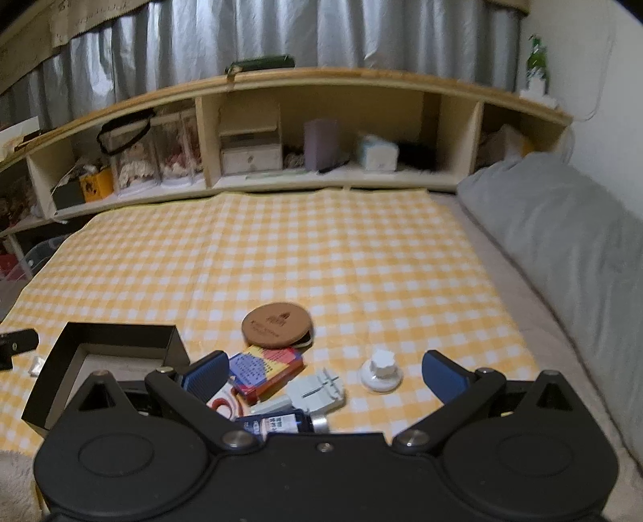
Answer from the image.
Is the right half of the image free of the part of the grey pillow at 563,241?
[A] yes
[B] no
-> [B] no
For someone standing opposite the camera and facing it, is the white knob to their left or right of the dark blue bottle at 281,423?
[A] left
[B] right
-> [A] left
